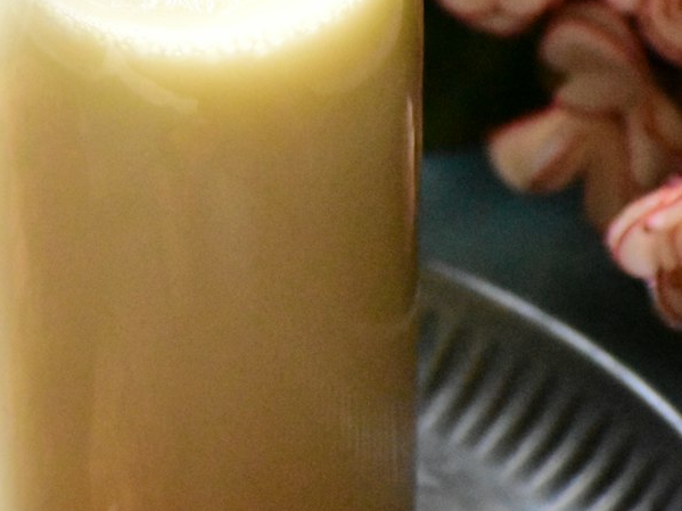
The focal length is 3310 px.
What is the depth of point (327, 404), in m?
0.413
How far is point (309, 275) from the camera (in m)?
0.400
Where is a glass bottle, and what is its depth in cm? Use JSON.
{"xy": [189, 138], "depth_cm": 38.6}
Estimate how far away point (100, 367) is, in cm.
40.3
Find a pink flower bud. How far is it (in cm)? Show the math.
Pixel: (594, 120)
Edge pixels: (591, 222), (605, 5)
Span in the image = sqrt((605 - 591)**2 + (222 - 5)**2) = 217 px
True span ~ 3.2 cm
Depth = focal length * true span / span in the image = 3310 * 3.2 / 217 = 48.8 cm
